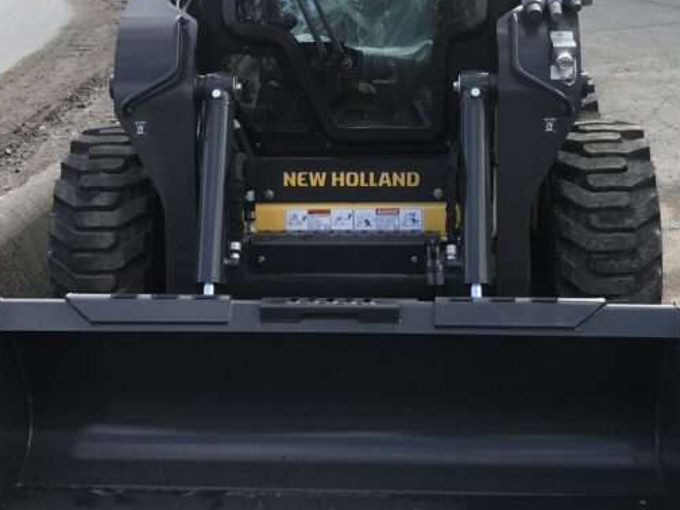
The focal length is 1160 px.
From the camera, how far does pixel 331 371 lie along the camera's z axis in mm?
3717

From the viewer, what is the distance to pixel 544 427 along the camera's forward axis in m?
3.66

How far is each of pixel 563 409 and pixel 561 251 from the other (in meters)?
0.78

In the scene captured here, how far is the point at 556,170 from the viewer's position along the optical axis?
172 inches

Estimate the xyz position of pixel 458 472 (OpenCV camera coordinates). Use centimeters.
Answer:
(37, 67, 361)

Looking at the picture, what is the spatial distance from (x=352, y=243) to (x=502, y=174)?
0.62m

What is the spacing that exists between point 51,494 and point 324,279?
130 cm

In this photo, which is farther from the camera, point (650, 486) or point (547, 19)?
point (547, 19)

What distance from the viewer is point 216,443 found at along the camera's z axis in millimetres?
3708

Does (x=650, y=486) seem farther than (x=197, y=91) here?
No

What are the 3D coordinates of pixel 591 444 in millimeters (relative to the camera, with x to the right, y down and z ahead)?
(786, 591, 3621)

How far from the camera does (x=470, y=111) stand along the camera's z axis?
4.12 m

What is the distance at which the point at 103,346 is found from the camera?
374cm

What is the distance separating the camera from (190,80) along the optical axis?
13.7ft

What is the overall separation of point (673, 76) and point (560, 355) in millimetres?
8536

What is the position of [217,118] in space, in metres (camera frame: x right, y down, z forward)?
(-0.44, -0.49, 4.16)

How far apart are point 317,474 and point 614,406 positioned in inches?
37.5

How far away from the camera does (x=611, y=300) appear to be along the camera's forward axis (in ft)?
13.6

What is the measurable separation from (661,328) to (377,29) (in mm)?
1797

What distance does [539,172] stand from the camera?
4.14 meters
